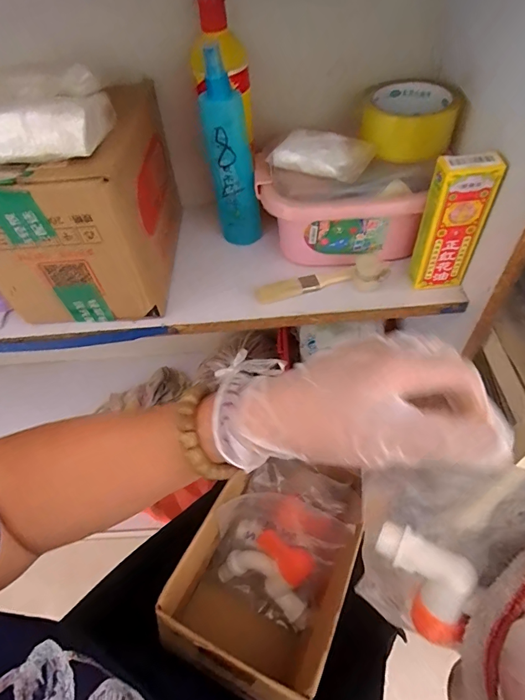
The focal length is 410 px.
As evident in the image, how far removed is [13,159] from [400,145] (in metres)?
0.353

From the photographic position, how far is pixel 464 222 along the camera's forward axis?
0.382m

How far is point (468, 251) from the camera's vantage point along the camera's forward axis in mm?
412

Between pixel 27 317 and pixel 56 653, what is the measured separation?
34.1 cm

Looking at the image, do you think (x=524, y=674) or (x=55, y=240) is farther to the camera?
(x=55, y=240)

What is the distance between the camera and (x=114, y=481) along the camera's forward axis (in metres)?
0.256

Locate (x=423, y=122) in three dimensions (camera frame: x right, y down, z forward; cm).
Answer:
(15.7, -22.3, 40.5)

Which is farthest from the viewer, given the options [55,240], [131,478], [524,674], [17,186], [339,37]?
[339,37]

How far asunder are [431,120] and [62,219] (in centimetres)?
35.6

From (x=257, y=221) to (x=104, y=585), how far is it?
45.2cm

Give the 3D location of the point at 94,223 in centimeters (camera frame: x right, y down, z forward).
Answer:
(-14.2, -10.7, 35.0)

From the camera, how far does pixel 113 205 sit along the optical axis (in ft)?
1.114

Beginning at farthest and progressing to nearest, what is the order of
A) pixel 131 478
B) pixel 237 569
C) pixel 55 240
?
pixel 237 569
pixel 55 240
pixel 131 478

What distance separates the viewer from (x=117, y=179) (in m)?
0.335

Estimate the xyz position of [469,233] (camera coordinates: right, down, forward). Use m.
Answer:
(0.196, -0.110, 0.392)

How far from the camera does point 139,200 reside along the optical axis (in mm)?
383

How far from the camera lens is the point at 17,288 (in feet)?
1.368

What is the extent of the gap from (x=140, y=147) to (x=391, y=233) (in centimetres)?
26.5

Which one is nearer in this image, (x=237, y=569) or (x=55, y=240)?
(x=55, y=240)

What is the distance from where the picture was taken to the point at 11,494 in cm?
24.6

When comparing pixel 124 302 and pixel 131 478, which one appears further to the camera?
pixel 124 302

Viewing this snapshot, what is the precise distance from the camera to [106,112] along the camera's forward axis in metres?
0.360

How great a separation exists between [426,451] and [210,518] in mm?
220
